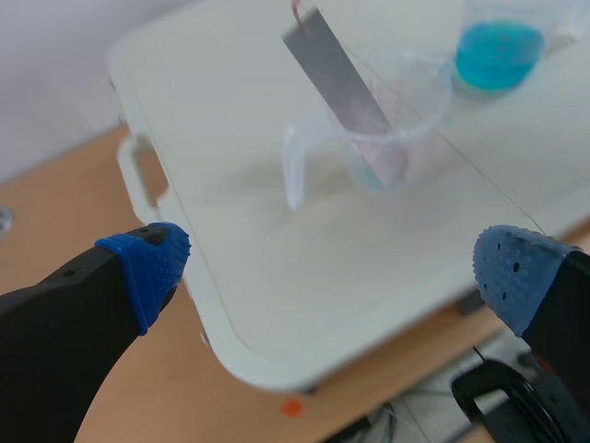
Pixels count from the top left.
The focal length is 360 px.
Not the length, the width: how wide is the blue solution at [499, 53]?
Approx. 7.4 centimeters.

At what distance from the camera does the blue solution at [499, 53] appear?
Approx. 33.2 centimeters.

